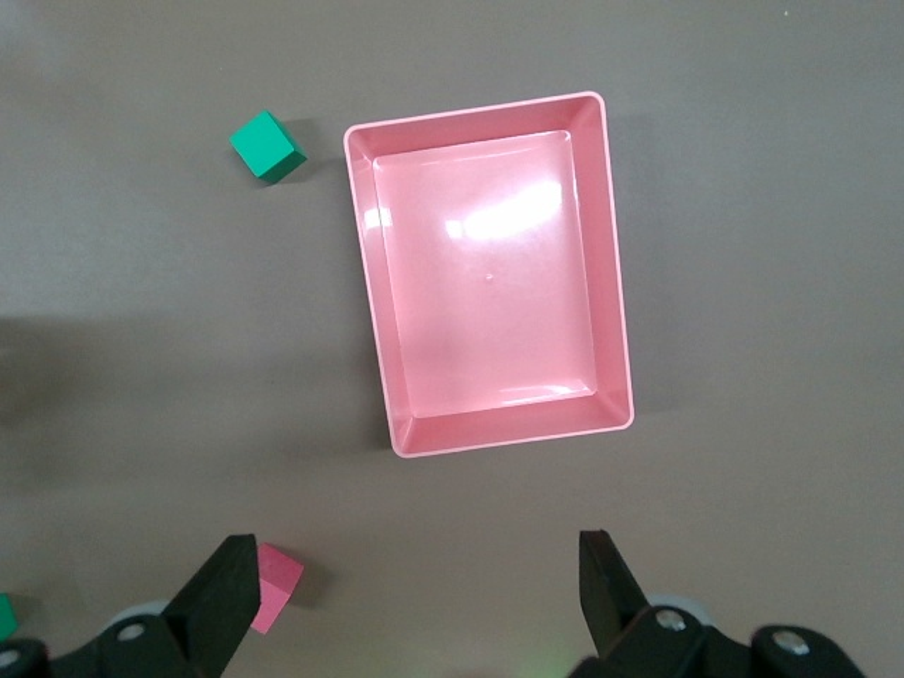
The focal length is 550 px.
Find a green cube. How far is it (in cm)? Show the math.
Position in the image: (264, 144)
Opposite edges: (246, 164), (288, 133)
Apparent size = √((288 − 246)² + (164 − 133)²) = 52 px
True size ≈ 5.3 cm
Depth = focal length × true size ÷ apparent size = 550 × 5.3 ÷ 52 = 56.1 cm
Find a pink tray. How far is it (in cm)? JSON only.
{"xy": [485, 208], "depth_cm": 59.9}
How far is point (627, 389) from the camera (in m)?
0.528
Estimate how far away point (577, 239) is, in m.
0.602
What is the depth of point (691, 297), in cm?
61.3
